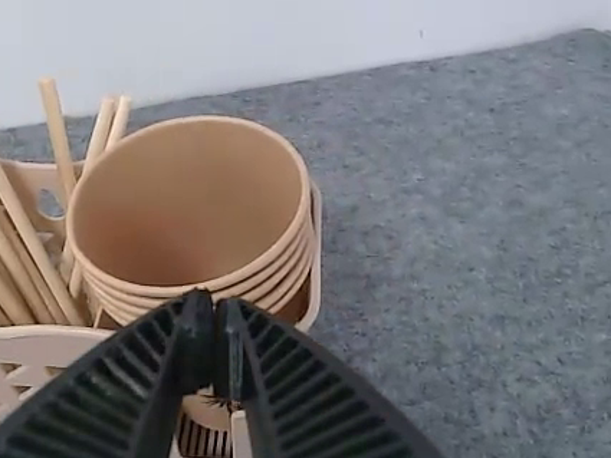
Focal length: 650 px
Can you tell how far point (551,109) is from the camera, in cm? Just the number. 45.6
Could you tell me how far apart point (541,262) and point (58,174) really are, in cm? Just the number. 27.2
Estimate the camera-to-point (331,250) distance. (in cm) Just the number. 38.8
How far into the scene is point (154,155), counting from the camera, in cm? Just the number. 21.4
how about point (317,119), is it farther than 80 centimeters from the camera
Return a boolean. False
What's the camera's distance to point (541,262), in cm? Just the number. 38.3
